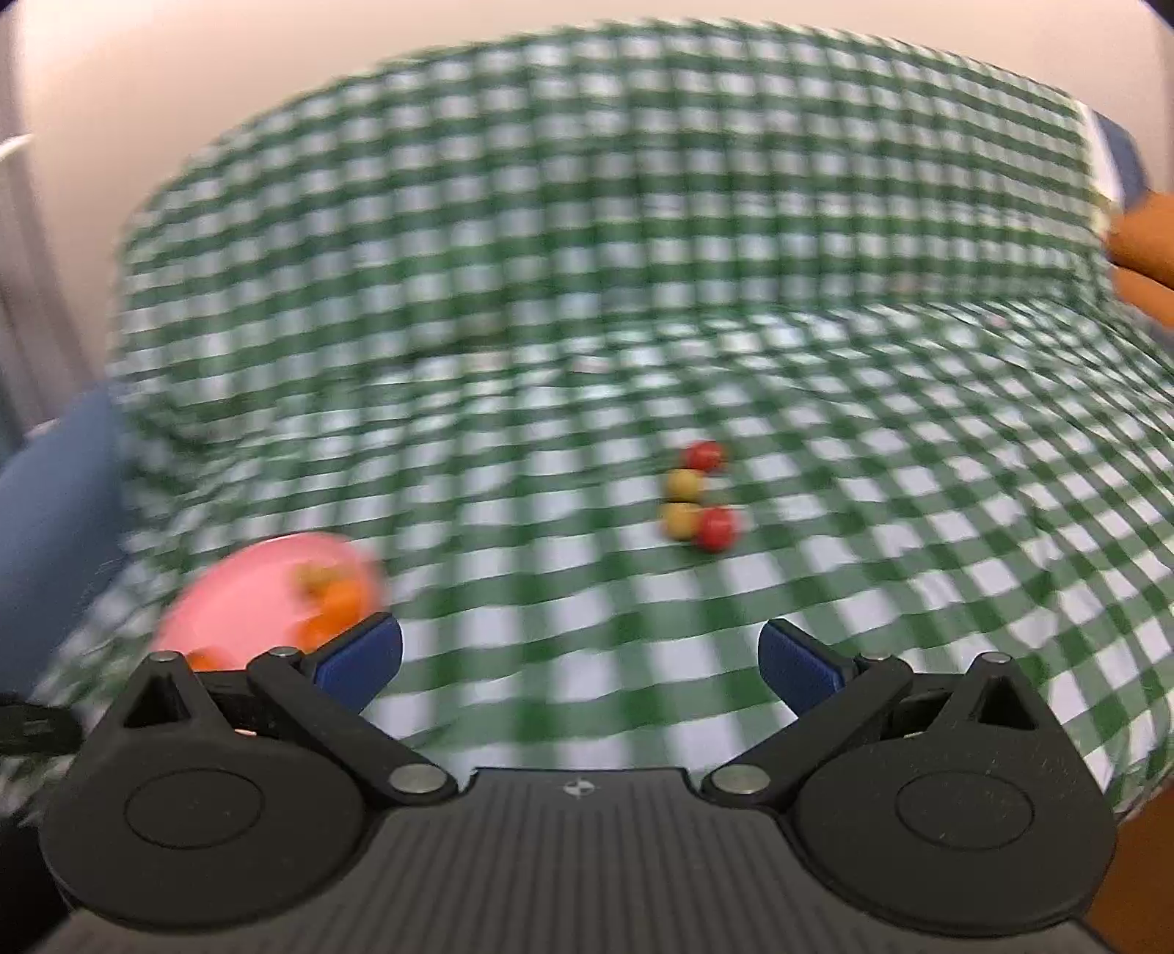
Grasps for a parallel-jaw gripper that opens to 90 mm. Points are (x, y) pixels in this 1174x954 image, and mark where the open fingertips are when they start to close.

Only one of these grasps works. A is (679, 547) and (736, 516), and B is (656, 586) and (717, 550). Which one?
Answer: A

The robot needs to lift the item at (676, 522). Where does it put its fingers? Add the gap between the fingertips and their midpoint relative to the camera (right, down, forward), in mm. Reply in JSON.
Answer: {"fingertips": [[658, 517], [741, 540]], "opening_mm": 66, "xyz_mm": [86, 27, 391]}

